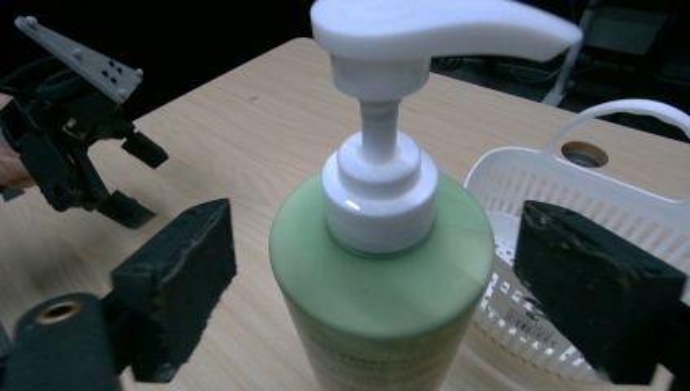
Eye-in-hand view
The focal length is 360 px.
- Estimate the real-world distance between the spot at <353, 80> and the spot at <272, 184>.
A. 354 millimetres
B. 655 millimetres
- A. 354 millimetres
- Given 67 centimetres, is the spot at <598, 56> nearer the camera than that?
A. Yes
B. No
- B. No
